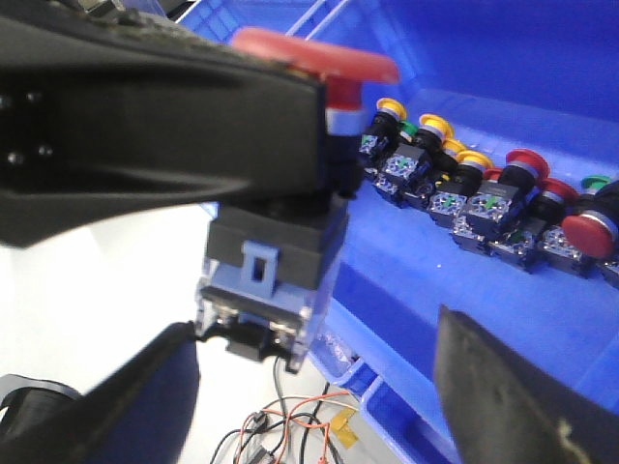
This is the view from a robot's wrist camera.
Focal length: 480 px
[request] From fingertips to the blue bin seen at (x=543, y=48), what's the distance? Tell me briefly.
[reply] About 42.4 cm straight-line.
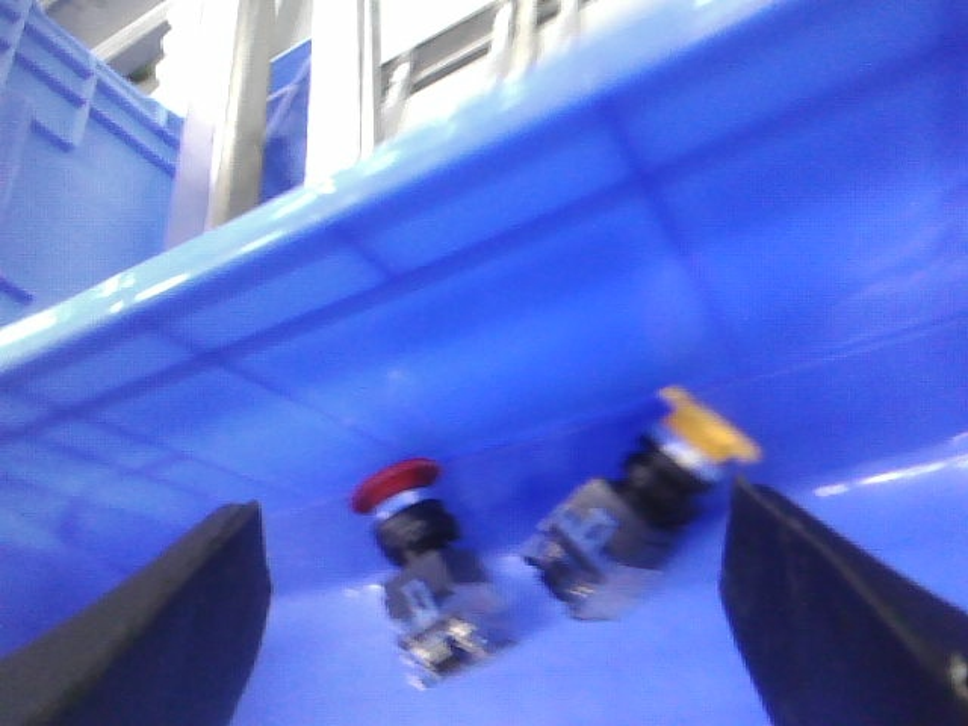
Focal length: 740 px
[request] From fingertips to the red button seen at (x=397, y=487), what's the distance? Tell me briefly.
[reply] About 17.8 cm straight-line.
